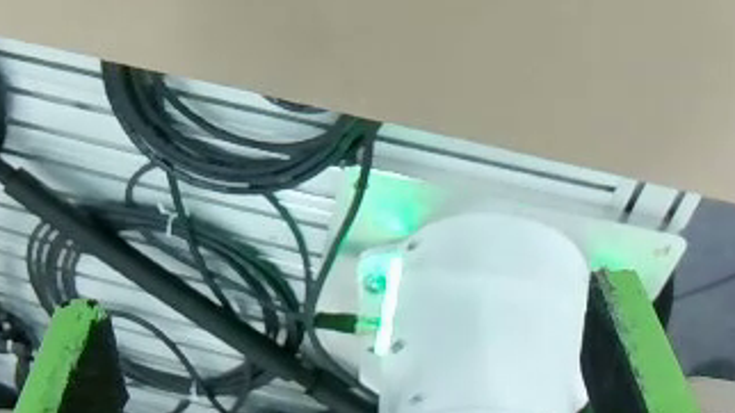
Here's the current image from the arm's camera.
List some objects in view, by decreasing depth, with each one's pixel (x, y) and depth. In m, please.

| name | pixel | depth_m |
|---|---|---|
| coiled black cable | [233, 272] | 0.623 |
| coiled black cable | [160, 122] | 0.540 |

